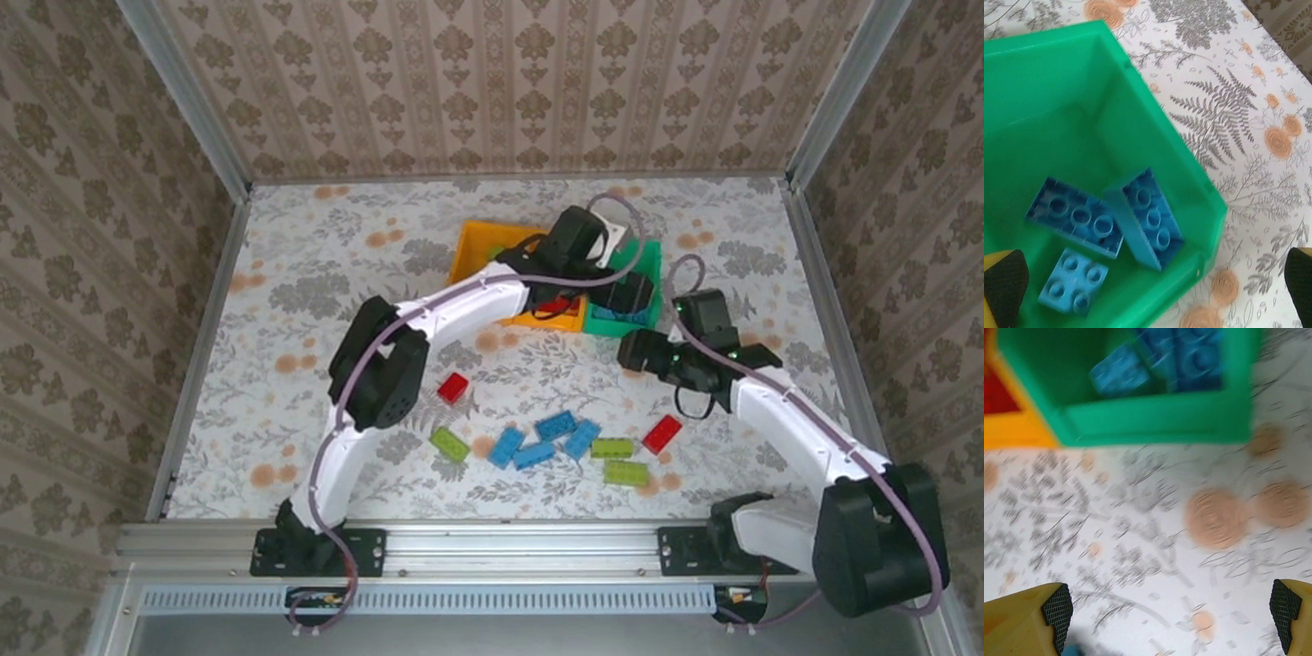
(1) tcp to the green bin located at (1152, 420) along the approach axis, how far
Report lengths in millimetres.
Solution: ~75 millimeters
(2) Say how the jaws should travel, in their own frame, to arrive at the red brick located at (984, 393). Report lengths in millimetres.
Solution: 146 millimeters left / 54 millimeters up / 156 millimeters forward
(3) Identify whether the orange-yellow bin located at (994, 434) is left or right of the gripper in the image.
Solution: left
(4) how much sideways and how much vertical for the gripper to target the green bin located at (1152, 420)
Report lengths in millimetres.
Solution: 9 millimeters left / 46 millimeters up
(5) Depth estimate for the orange-yellow bin located at (994, 434), please. Report lengths in millimetres.
Solution: ~191 millimeters
(6) The orange-yellow bin located at (994, 434): how far above or below the gripper axis, as the wrist camera sees it? Report lengths in millimetres.
Solution: 29 millimeters up
